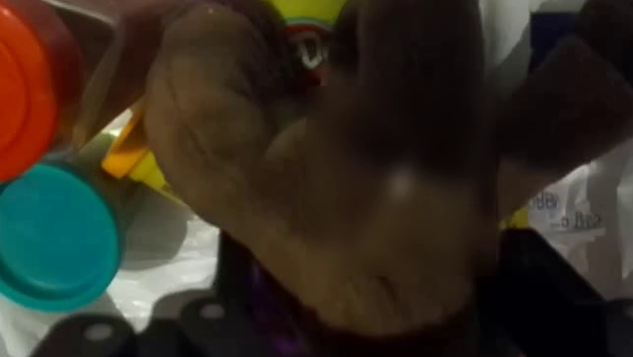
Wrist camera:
(1) Which would the camera see as farther away: the spot at 577,302 or the teal-lidded cup seen at 46,236? Return JSON.
Solution: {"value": "teal-lidded cup seen at 46,236"}
(2) Which is the far one, the spot at 310,243 or the spot at 190,237? Return JSON.
Solution: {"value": "spot at 190,237"}
(3) does the spot at 181,113 exceed 59 mm in distance from the camera
Return JSON.
Solution: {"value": true}
(4) What's the depth of the spot at 203,225 in this frame in mm? Return JSON.
Solution: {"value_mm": 274}
